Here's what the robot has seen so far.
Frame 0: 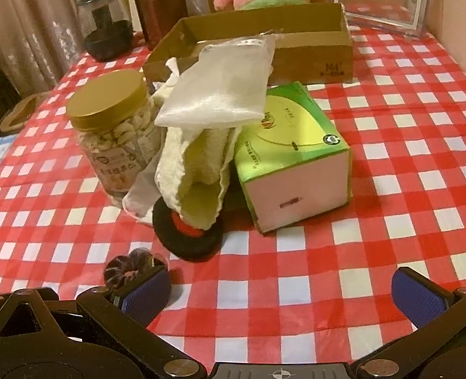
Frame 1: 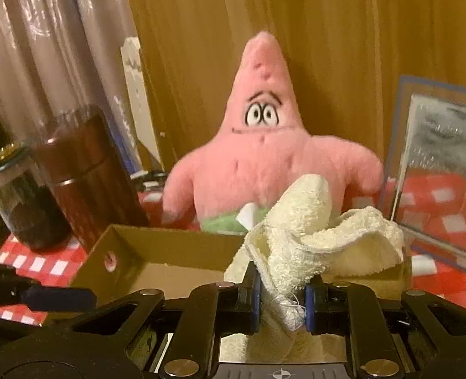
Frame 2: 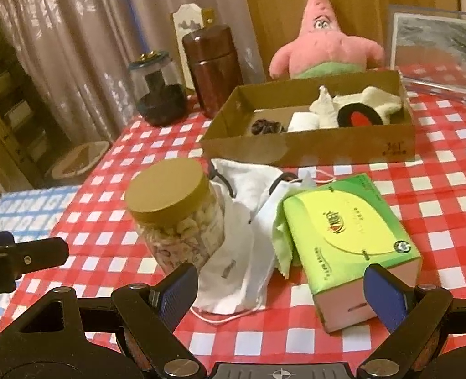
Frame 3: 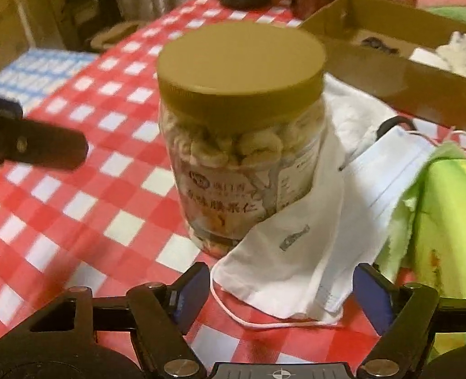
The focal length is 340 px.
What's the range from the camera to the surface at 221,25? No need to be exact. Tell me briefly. Roughly 20 centimeters from the viewpoint.
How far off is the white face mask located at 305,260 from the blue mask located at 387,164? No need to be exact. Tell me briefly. roughly 11 centimeters
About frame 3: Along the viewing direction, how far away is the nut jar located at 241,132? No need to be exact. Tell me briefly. I'd estimate 16 centimeters.
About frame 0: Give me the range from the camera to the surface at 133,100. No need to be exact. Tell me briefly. Estimated at 33 centimeters.
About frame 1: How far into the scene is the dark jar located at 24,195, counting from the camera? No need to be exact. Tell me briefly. 46 centimeters.
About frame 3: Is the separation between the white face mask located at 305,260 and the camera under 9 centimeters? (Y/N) N.
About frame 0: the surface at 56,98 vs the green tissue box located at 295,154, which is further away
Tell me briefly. The surface at 56,98 lies farther out.
